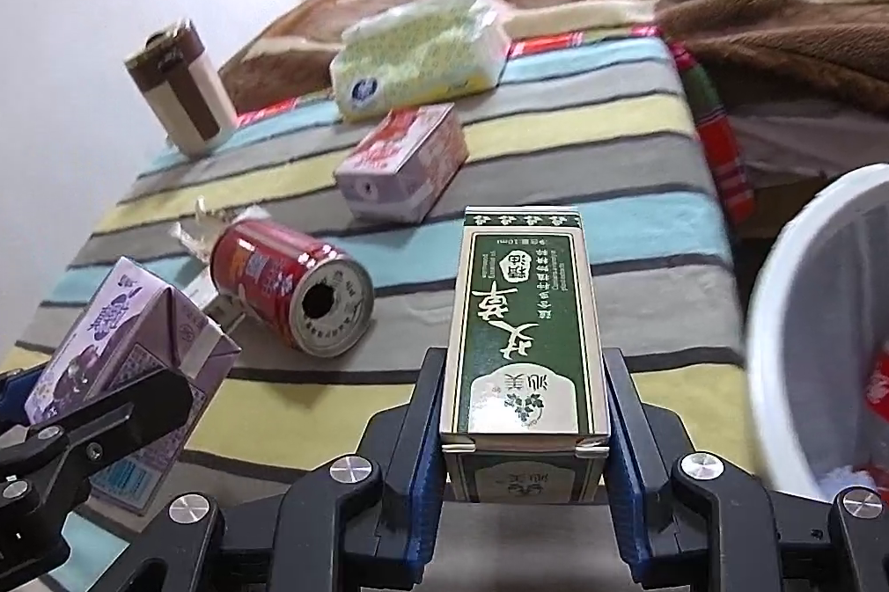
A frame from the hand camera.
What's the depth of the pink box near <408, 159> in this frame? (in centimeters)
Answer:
Maybe 29.0 centimeters.
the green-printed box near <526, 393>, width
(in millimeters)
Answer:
I'd estimate 30 millimeters.
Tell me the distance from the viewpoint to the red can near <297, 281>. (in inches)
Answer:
I'd say 8.5 inches.
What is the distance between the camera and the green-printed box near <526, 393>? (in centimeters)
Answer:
9.7 centimeters from the camera.
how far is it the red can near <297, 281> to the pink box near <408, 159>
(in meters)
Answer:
~0.101 meters
